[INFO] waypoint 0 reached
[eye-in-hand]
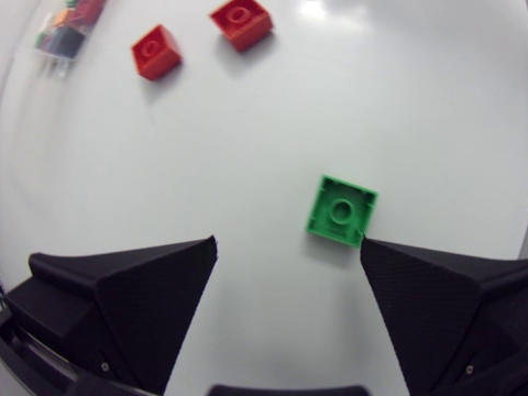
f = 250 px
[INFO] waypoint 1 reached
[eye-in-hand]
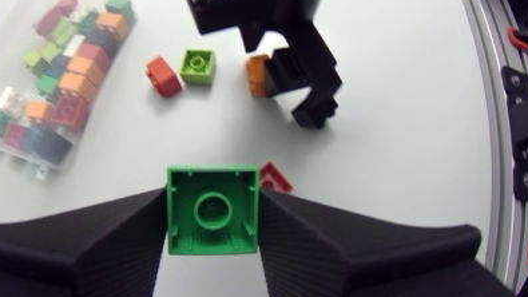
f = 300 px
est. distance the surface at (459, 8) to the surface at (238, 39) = 346 millimeters
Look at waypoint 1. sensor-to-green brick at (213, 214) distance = 102 millimeters
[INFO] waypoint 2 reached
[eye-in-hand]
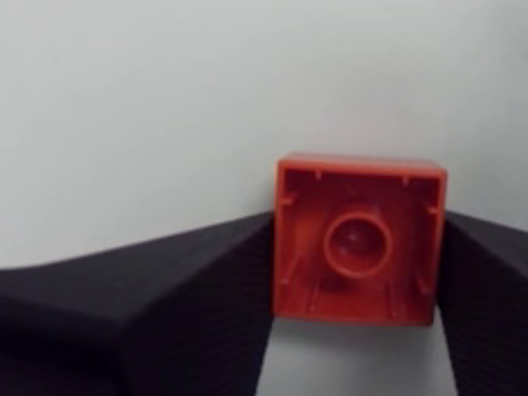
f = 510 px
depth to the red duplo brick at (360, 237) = 102 millimeters
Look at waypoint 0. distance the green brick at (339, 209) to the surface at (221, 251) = 83 millimeters
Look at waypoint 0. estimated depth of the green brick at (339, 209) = 144 millimeters
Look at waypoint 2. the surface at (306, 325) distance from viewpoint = 124 millimeters
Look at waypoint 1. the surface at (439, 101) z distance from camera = 308 millimeters
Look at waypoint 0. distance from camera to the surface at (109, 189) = 189 millimeters
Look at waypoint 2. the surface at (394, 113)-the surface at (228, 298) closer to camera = The surface at (228, 298)
